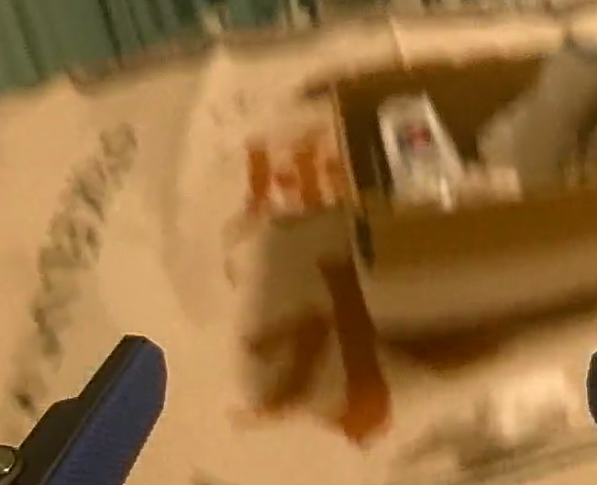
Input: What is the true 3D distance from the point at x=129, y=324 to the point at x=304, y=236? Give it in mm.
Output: About 157 millimetres.
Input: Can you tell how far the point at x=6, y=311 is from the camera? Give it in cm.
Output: About 39.4 centimetres.
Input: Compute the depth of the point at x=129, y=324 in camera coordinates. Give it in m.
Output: About 0.387 metres.
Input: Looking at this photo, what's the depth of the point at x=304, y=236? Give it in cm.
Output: About 45.7 centimetres.
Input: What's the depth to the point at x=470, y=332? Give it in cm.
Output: About 34.4 centimetres.
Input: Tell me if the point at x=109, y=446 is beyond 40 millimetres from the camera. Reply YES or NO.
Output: YES.
